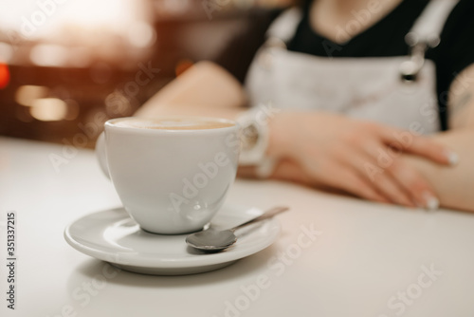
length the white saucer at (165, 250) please Somewhere around 0.143 m.
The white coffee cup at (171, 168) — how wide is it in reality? Around 0.095 m, I'd say.
